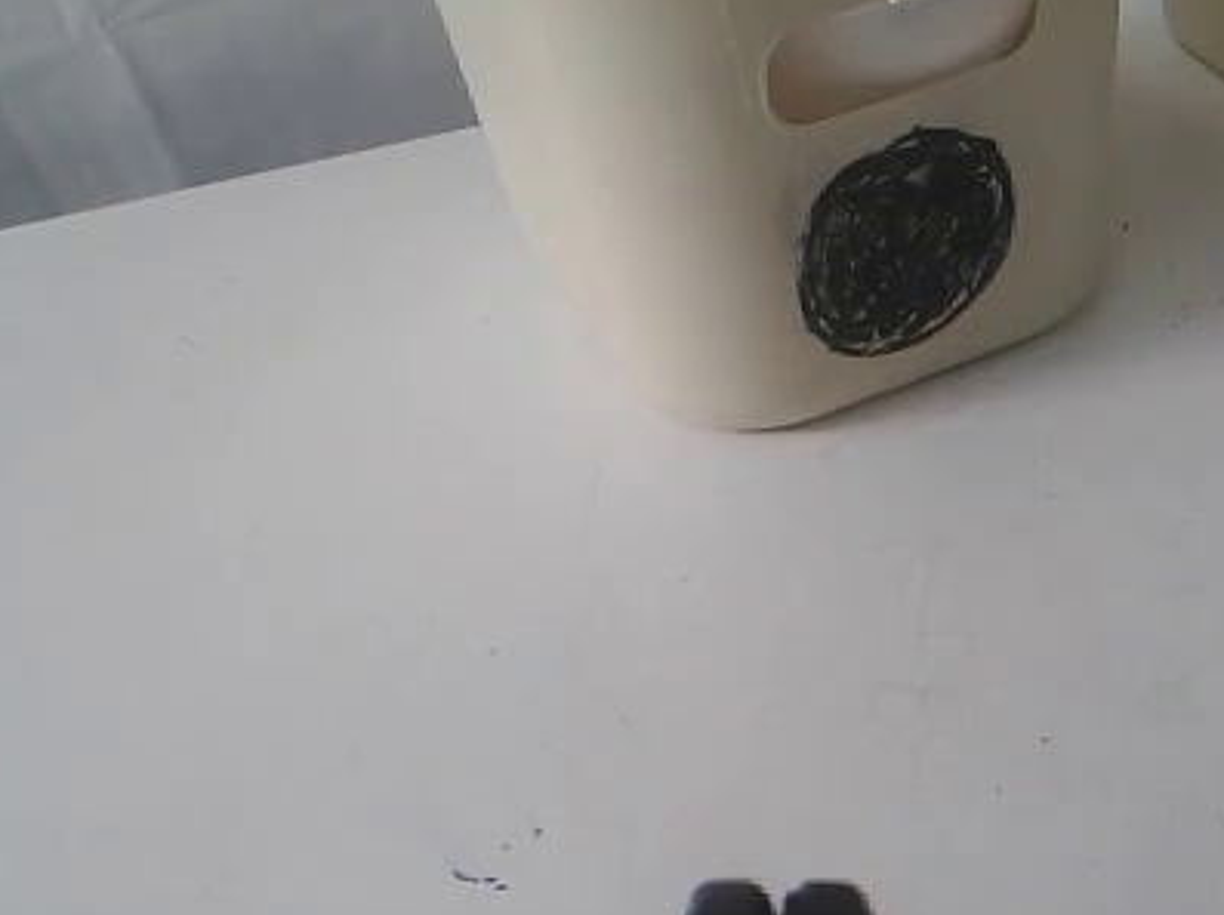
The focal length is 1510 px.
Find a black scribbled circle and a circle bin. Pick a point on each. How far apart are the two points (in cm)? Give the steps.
Black scribbled circle: at (907, 232), depth ≈ 41.9 cm
Circle bin: at (793, 238), depth ≈ 40.7 cm
Offset across the image ≈ 3.2 cm
Depth offset = 41.9 - 40.7 = 1.2 cm
Distance = sqrt(offset across the image^2 + depth offset^2) = sqrt(3.2^2 + 1.2^2) = 3.4 cm
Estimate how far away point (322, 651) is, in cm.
40.3
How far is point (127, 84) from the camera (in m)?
0.717
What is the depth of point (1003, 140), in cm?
41.4
